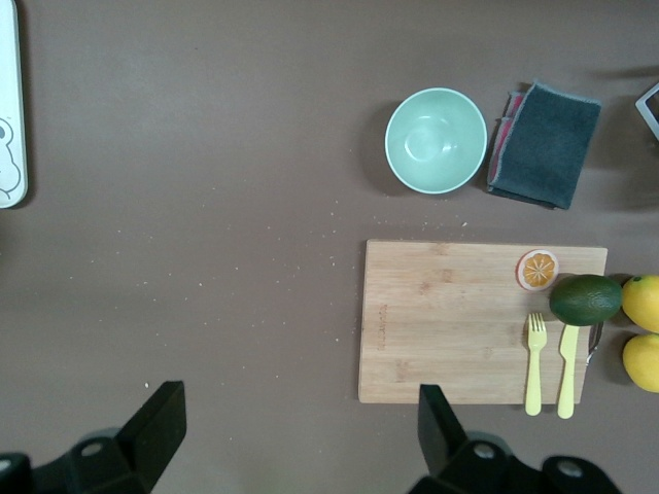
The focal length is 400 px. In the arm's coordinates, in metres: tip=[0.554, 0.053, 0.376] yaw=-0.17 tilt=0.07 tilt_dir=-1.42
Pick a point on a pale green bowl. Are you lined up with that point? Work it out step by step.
Pale green bowl: pixel (436, 138)
Where the gripper would land: (315, 243)
Error right in the image ≈ 0.153 m
Error up in the image ≈ 0.134 m
Image right, in the arm's axes = (cos(yaw), sin(yaw)) = (cos(-0.17), sin(-0.17)) = (0.986, -0.169)
Image up, in the arm's axes = (-sin(yaw), cos(yaw)) = (0.169, 0.986)
Move = error right × image right + error up × image up = 0.153 × (0.986, -0.169) + 0.134 × (0.169, 0.986) = (0.174, 0.106) m
New position = tip + move = (0.554, 0.053) + (0.174, 0.106) = (0.728, 0.159) m
Length of the move = √(0.174² + 0.106²) = 0.204 m
Lined up (within 0.02 m)? 0.204 ≥ 0.02, so no
